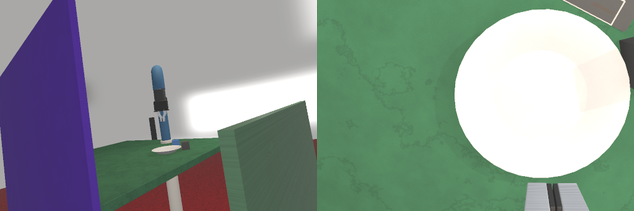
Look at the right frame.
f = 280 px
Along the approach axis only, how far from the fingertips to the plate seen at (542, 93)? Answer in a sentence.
Along the gripper's pointing direction, the plate seen at (542, 93) lies ahead of the fingertips by 7 inches.
